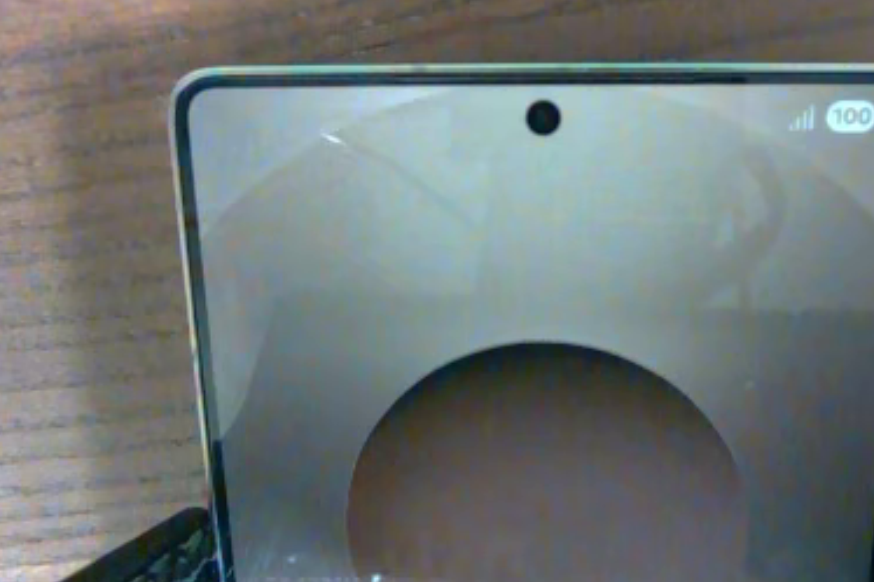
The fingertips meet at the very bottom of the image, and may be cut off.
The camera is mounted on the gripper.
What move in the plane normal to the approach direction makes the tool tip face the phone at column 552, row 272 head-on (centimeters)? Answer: right 0.1, then up 3.8
